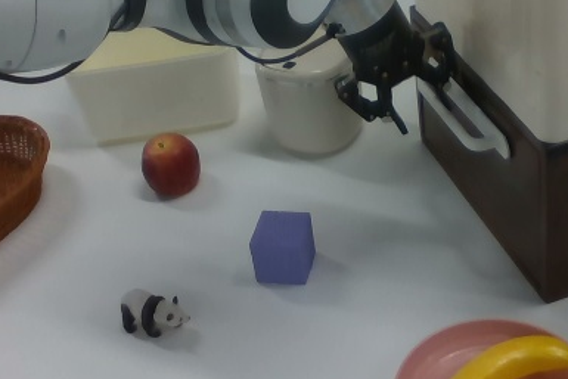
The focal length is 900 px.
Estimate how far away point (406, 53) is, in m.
0.957
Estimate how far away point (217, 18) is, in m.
0.804
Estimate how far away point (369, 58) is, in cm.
92.2
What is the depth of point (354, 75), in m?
0.972
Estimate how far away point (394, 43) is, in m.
0.917
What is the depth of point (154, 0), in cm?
82.0
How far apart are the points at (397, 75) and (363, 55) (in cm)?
6.8
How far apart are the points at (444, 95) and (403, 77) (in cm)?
6.2
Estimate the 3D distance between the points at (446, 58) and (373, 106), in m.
0.099
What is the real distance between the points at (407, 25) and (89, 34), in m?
0.391
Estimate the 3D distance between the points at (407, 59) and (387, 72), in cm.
2.6
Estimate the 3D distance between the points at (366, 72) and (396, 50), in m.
0.054
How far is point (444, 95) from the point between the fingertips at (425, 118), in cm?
4.1
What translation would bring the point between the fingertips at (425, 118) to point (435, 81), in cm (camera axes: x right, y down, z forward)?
0.7, -4.1, -4.6
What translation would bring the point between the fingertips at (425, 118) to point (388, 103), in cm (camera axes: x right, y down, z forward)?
-4.5, -1.7, -4.1
